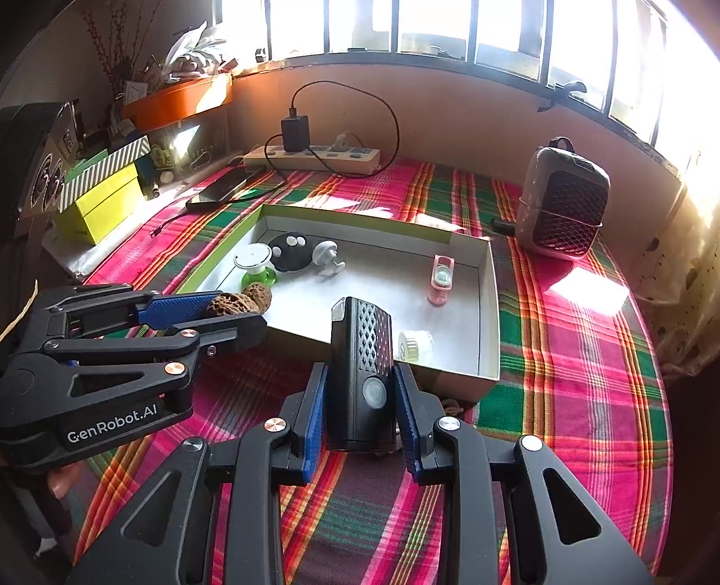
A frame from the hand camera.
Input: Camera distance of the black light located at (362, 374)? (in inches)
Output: Roughly 4.1 inches
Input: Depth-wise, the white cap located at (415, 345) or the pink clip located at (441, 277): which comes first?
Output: The white cap
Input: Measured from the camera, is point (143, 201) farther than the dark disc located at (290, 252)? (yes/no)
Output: Yes
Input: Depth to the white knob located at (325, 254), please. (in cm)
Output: Roughly 24.5 centimetres
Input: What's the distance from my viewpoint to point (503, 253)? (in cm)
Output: Roughly 28.8 centimetres
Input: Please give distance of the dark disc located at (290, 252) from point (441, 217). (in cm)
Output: Roughly 19.9 centimetres
